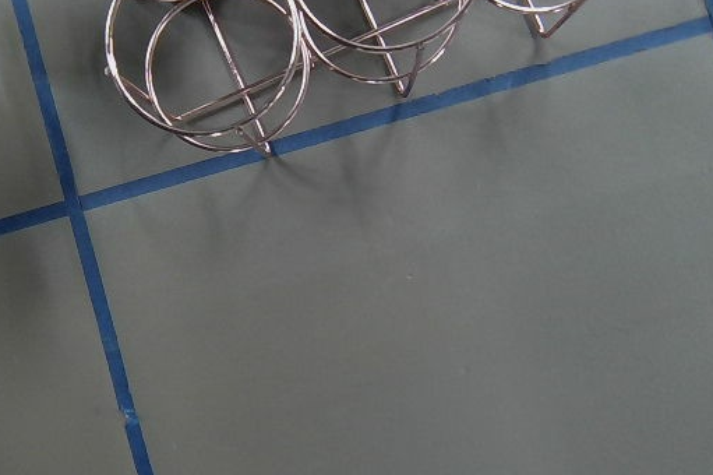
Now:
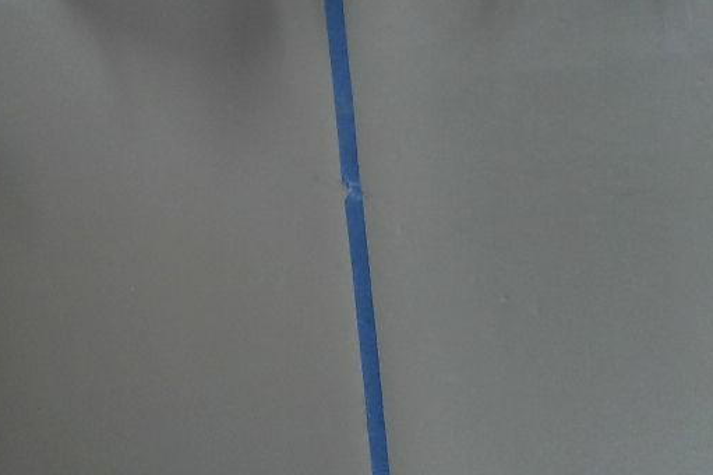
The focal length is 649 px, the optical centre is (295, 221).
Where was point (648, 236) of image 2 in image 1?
[393, 419]
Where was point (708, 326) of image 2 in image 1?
out of view
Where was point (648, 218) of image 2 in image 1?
[390, 403]
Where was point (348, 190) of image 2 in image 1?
[125, 417]
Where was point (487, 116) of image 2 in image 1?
[232, 335]
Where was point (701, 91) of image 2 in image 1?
[413, 284]
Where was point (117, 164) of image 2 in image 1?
out of view
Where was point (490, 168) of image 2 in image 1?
[243, 379]
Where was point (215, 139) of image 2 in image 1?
[8, 388]
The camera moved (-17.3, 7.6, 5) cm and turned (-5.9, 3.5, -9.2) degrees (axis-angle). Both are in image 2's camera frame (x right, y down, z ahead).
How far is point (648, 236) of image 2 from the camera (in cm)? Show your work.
In image 1: (393, 419)
Lens distortion: small
With the camera's turn undone = (393, 419) rotated by (5.9, -3.5, 9.2) degrees = (324, 357)
Parallax in x = 324 − 648 = -324 px
Pixels from centre = 324 − 295 = 29 px
Depth = (focal length × move right − pixels from centre × move ahead) ÷ parallax = (649 × (-17.3) − 29 × 5) ÷ (-324) = (-11227.7 − 145) ÷ (-324) = -11372.7 ÷ (-324) = 35.1 cm
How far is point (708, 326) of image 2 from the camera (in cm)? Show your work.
In image 1: out of view, so can't triangulate
Depth by eye ≈ 35.3 cm
